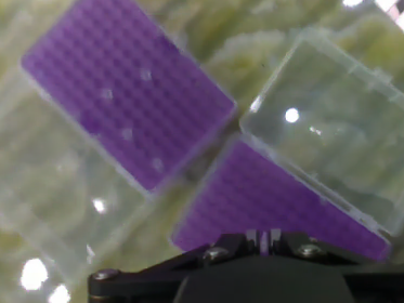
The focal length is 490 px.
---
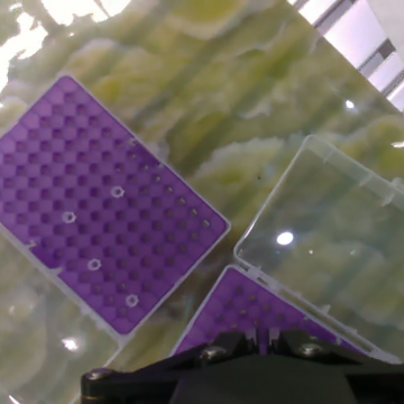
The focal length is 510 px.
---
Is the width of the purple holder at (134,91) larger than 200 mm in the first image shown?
Nope
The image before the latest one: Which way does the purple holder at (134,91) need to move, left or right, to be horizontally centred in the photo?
Right
